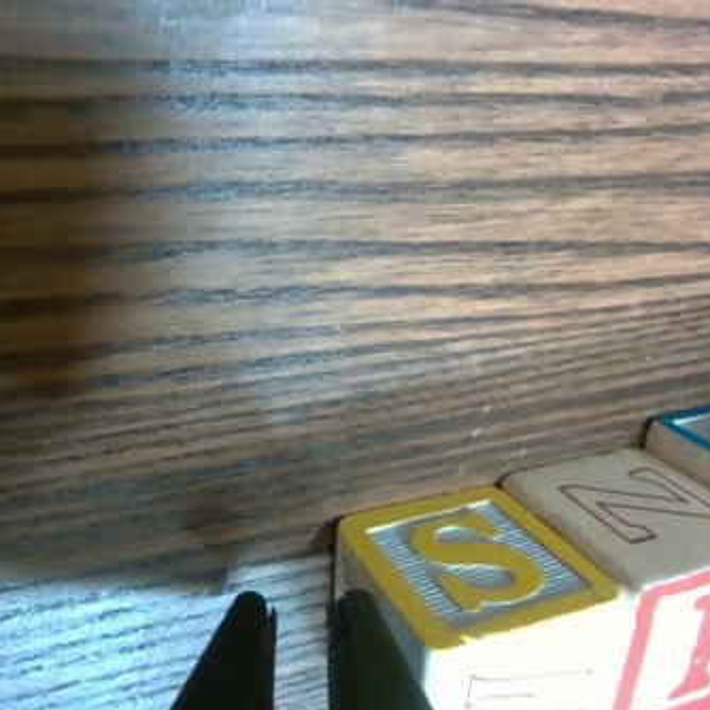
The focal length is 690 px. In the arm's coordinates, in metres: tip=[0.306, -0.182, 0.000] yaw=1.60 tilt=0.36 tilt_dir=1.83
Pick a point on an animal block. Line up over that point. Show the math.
Animal block: at (698, 562)
Going straight down, the gripper lands at: (263, 581)
Gap right in the picture ~ 0.051 m
Gap up in the picture ~ 0.011 m
Picture right, in the arm's axes = (cos(yaw), sin(yaw)) = (cos(1.60), sin(1.60)) = (-0.029, 1.000)
Picture up, in the arm's axes = (-sin(yaw), cos(yaw)) = (-1.000, -0.029)
Move = gap right * picture right + gap up * picture up = 0.051 * (-0.029, 1.000) + 0.011 * (-1.000, -0.029) = (-0.012, 0.051) m
Target = tip + move = (0.306, -0.182) + (-0.012, 0.051) = (0.294, -0.131) m
Distance to move = sqrt((-0.012)**2 + 0.051**2) = 0.052 m
Already lined up (within 0.02 m)? 0.052 >= 0.02, so no
